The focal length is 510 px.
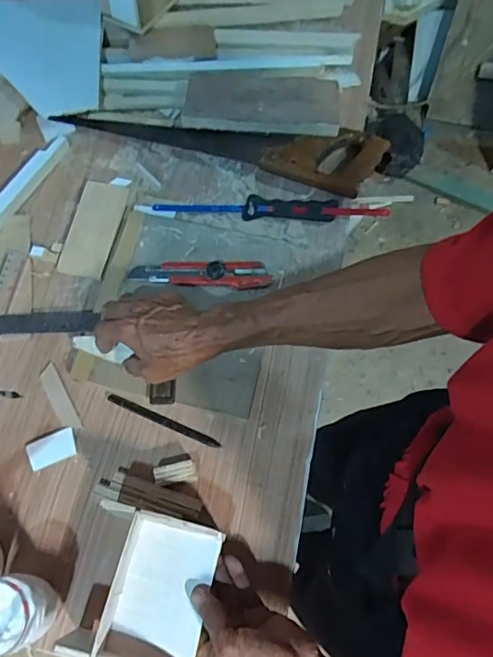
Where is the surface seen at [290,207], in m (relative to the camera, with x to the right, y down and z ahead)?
(0.054, -0.155, 0.684)

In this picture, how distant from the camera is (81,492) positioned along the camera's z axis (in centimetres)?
53.3

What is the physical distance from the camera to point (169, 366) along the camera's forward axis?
48.7 centimetres

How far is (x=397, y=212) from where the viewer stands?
1634 mm

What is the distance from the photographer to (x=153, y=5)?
74.9 cm

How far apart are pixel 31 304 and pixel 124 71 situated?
375 mm

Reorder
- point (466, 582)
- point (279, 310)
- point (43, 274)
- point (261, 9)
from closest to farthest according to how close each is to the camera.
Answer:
point (466, 582) → point (279, 310) → point (43, 274) → point (261, 9)

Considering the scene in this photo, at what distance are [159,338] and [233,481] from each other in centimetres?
17.8

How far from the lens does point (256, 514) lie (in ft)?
1.735

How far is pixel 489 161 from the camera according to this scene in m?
1.688

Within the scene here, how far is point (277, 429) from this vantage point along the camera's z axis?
0.569m

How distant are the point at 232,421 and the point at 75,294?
0.819 feet

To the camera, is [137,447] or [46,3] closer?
[137,447]

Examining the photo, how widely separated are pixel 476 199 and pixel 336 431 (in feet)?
3.832

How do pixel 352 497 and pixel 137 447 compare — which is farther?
pixel 137 447

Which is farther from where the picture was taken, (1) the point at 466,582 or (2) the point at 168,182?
(2) the point at 168,182

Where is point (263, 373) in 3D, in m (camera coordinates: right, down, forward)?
(0.017, 0.055, 0.591)

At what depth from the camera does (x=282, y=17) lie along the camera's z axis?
80.4cm

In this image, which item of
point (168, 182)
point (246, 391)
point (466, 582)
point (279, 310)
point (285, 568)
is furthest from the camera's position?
point (168, 182)

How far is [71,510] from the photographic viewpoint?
52.6 cm

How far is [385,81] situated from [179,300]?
157.3 cm

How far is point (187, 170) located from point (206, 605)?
543 mm

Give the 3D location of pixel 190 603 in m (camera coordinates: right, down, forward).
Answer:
(-0.051, 0.245, 0.438)
